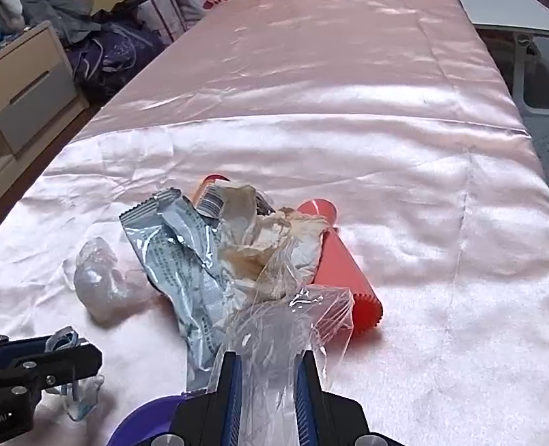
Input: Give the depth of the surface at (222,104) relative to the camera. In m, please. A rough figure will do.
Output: 0.46
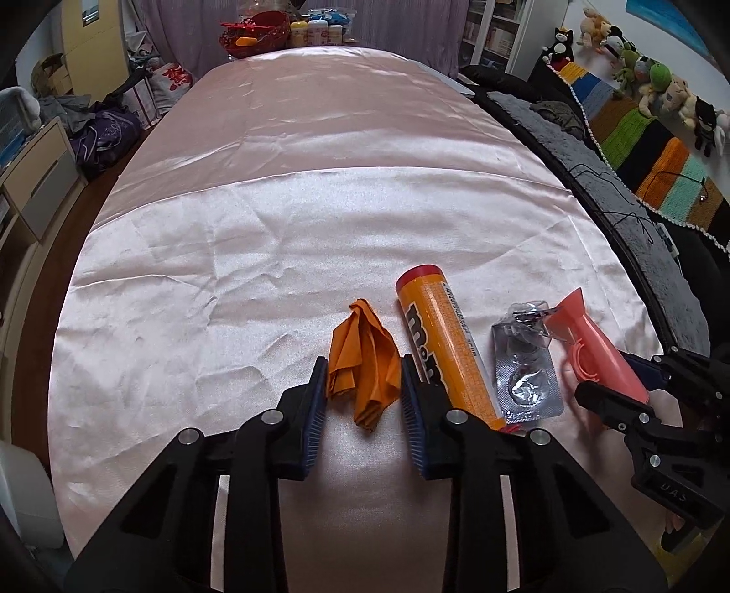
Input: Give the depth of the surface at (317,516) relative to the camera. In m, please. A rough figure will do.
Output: 0.10
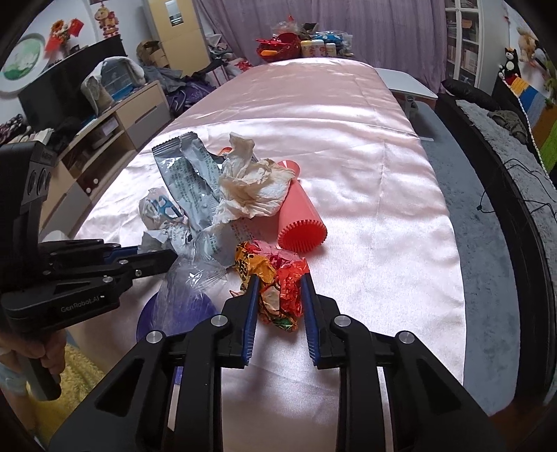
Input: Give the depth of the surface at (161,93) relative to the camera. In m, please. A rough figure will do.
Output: 1.28
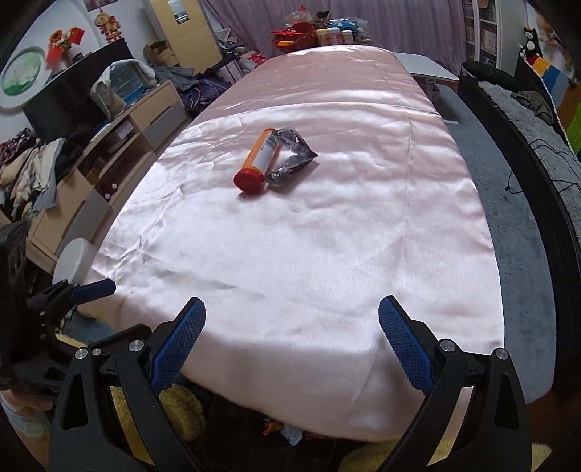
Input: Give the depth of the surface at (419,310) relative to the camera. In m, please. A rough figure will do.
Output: 0.13
